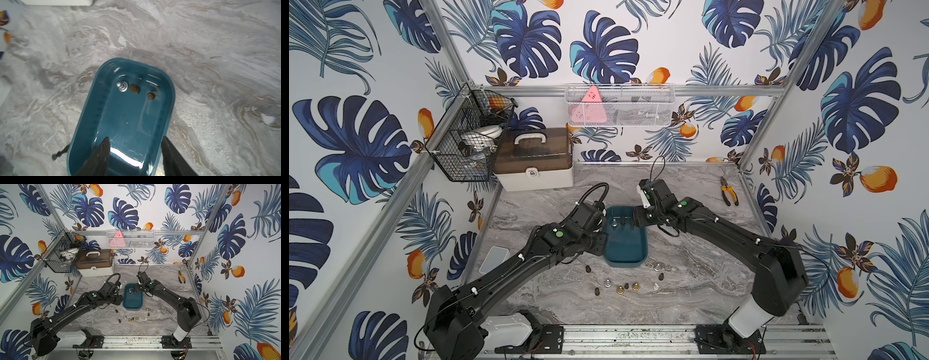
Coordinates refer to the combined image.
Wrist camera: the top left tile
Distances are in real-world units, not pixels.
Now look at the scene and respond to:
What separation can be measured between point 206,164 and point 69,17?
532 mm

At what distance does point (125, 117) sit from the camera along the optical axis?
0.798ft

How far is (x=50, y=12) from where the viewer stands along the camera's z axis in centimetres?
33.3

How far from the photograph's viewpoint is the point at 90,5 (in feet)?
1.027

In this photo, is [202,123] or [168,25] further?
[168,25]

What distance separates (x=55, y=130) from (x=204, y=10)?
501 mm

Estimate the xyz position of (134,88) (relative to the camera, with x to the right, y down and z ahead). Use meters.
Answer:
(-0.013, 0.000, 0.218)

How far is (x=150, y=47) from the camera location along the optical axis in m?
0.265

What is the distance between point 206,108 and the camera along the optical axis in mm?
226

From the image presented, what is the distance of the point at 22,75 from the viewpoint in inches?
12.15

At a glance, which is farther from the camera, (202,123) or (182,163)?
(202,123)

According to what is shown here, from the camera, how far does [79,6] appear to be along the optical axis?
320 mm

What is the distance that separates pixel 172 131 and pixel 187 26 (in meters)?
0.249

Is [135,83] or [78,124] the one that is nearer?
[78,124]

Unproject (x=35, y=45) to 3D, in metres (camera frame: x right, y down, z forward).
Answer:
(-0.363, -0.137, 0.320)

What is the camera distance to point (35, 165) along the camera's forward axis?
10.15 inches

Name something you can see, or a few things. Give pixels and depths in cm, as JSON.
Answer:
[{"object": "storage box", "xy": [129, 116], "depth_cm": 24.2}]

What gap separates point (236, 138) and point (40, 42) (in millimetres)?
596
